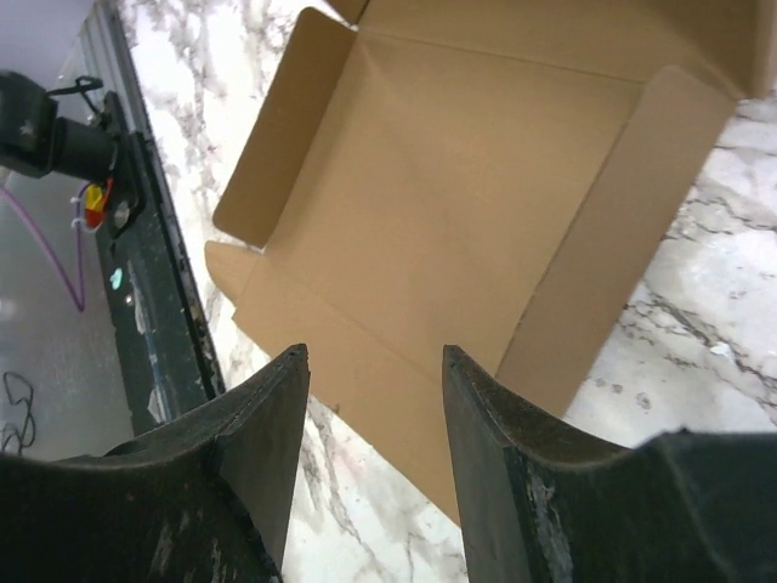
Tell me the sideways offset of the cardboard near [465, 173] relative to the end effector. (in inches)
right by 1.9
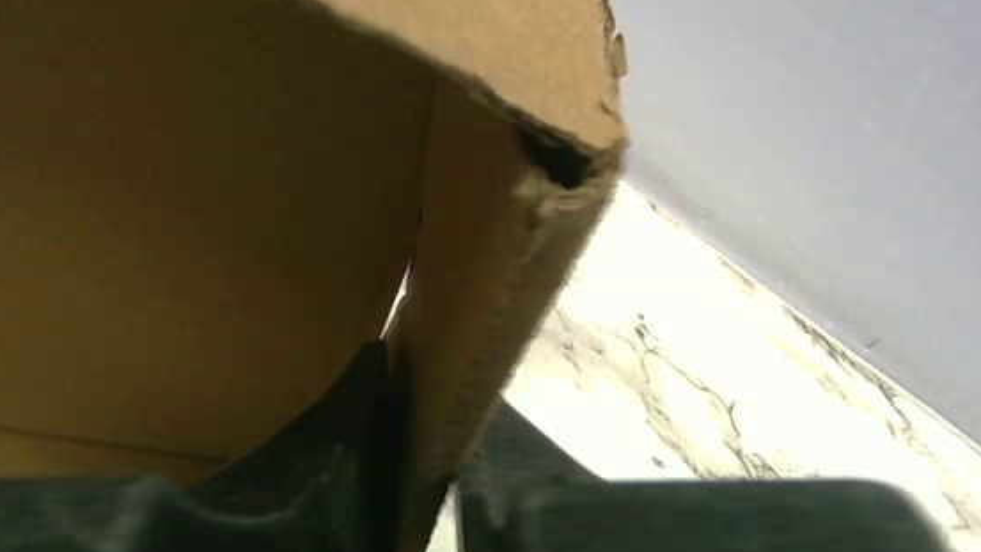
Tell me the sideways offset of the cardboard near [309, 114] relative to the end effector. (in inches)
left by 0.7
